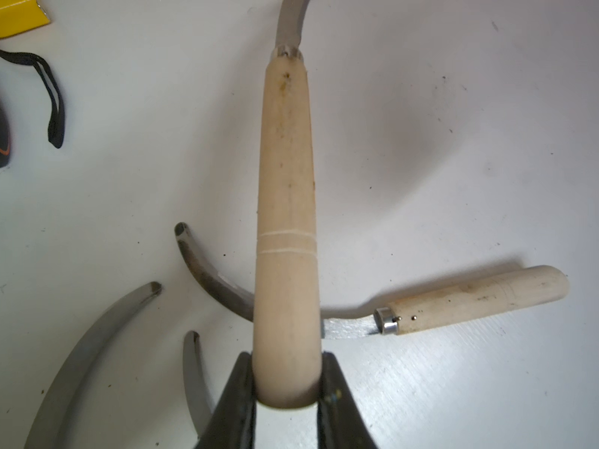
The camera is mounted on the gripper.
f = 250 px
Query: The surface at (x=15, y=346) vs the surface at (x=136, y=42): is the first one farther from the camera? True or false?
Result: False
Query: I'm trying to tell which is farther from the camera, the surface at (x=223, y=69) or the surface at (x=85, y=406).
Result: surface at (x=223, y=69)
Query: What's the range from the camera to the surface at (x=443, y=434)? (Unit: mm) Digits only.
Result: 171
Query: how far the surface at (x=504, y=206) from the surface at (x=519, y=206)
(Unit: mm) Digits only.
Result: 13
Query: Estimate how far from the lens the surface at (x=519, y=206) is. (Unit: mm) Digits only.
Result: 224
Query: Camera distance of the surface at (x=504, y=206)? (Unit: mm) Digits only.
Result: 223
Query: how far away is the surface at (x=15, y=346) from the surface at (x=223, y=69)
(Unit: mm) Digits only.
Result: 248
